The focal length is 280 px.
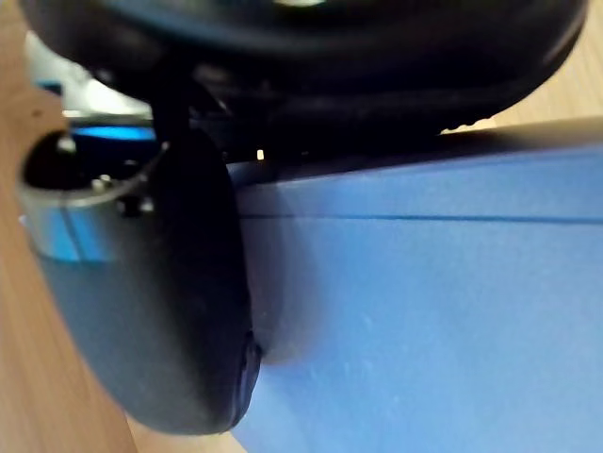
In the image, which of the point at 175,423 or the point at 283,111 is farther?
the point at 175,423

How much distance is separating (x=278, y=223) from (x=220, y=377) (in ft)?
0.12

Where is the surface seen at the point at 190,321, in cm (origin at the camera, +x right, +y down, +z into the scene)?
(-2.3, 1.8, 5.5)

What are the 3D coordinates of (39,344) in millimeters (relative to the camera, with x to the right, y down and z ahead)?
(-327, 142, 339)

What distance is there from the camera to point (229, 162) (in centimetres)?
7.1

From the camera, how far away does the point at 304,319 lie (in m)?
0.06

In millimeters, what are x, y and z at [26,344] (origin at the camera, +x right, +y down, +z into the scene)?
(-328, 137, 324)

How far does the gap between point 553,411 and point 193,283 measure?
6.1 cm

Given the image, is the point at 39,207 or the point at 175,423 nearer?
the point at 39,207

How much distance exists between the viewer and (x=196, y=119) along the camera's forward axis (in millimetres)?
51

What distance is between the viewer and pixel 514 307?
0.126 ft

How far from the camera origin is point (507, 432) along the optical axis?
0.05m

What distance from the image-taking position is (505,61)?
4.3 cm

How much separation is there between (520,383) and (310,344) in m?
0.04

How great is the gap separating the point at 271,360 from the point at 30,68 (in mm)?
84

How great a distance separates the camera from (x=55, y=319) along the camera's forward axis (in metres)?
0.37

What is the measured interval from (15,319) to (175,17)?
0.44 metres

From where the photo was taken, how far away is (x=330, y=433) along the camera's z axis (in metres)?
0.08

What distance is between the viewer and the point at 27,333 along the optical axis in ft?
1.08
